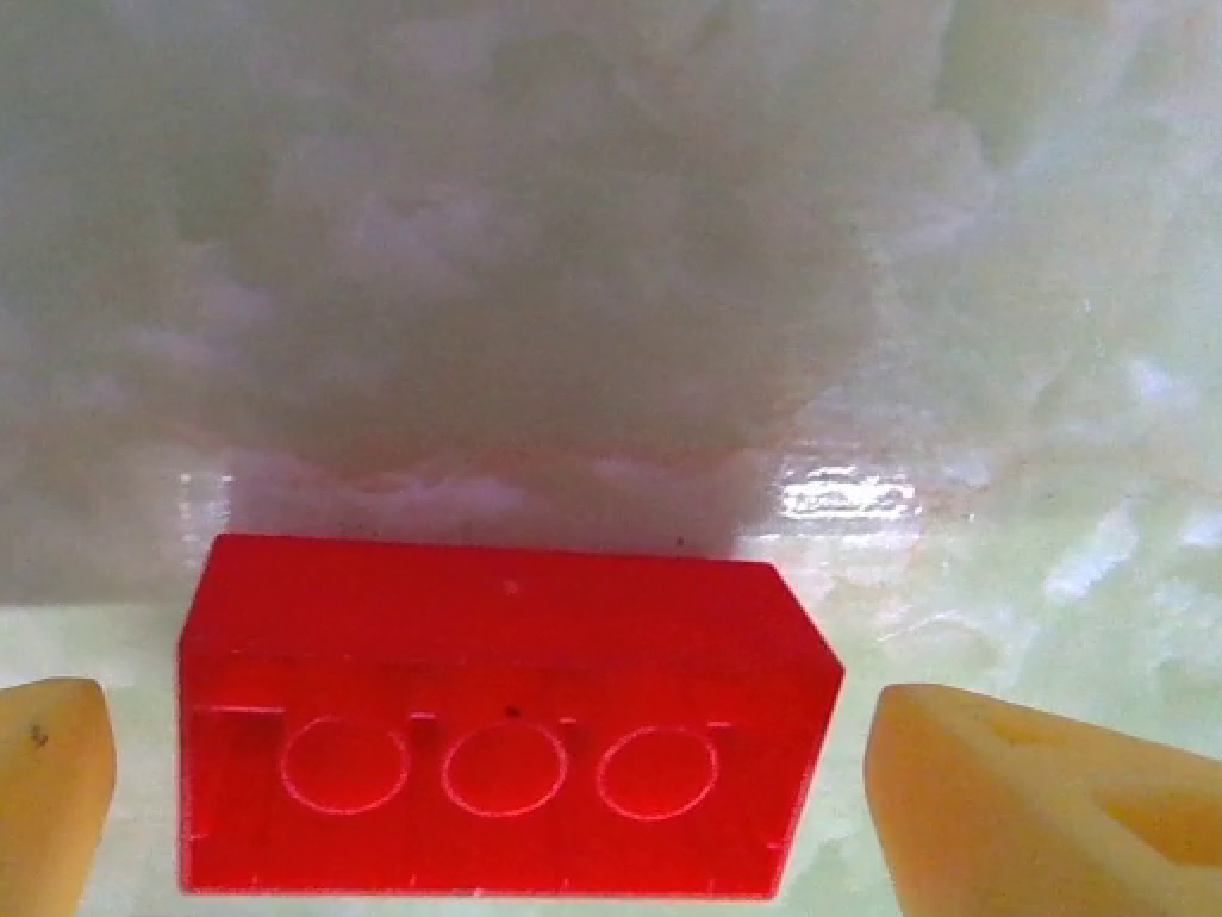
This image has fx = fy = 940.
Would you mind estimating how wide the red brick is? I need it in cm. Something like 3.6cm.
Sanity check: how long is the red brick really? I need it in cm. It's about 6.4cm long.
distance from camera to the red brick? I need it in cm. Depth: 9.2cm.
